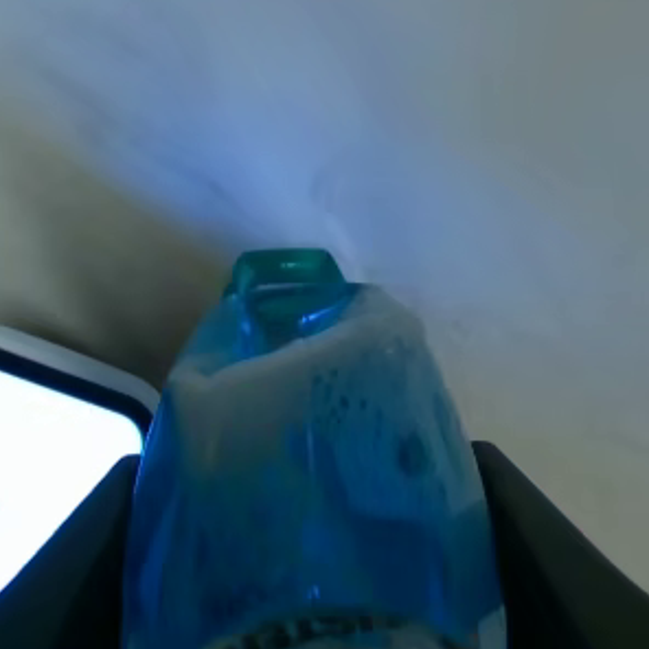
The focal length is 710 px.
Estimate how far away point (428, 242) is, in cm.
20.5
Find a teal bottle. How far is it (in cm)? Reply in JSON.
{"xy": [310, 538], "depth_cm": 6.6}
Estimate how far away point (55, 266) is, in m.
0.246
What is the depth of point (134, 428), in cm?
21.8
